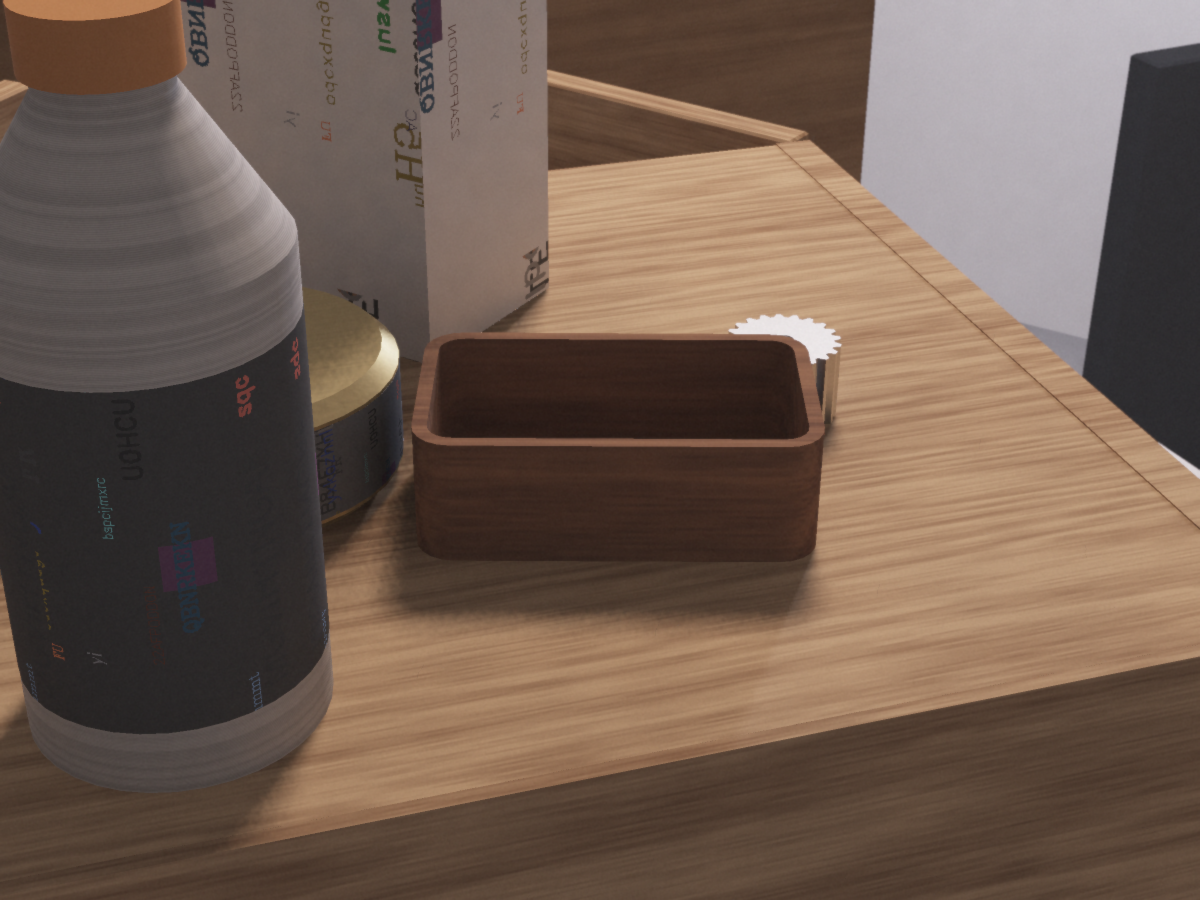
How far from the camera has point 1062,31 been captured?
125.25 inches

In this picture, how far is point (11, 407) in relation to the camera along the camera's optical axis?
338mm

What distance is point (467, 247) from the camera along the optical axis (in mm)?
538

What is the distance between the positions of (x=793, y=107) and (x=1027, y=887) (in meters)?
0.81

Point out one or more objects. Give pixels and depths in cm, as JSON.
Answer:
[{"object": "bottle", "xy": [151, 418], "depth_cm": 33.6}]

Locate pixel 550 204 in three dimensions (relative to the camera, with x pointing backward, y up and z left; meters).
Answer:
(-0.644, 0.084, 0.017)

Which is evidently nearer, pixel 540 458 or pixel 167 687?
pixel 167 687

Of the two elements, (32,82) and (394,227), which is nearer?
(32,82)

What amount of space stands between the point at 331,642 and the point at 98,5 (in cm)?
15.7

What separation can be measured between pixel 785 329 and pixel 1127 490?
100mm

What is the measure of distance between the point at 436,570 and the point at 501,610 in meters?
0.02

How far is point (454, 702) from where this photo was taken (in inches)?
15.89

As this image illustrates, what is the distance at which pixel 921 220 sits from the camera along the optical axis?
11.408 feet

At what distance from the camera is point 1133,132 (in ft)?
8.66

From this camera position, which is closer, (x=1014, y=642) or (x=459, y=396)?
(x=1014, y=642)

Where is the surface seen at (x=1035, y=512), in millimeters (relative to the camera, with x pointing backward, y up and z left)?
(-472, -16, -109)

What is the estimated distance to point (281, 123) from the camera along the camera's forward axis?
1.734 ft

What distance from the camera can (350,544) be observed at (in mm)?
457
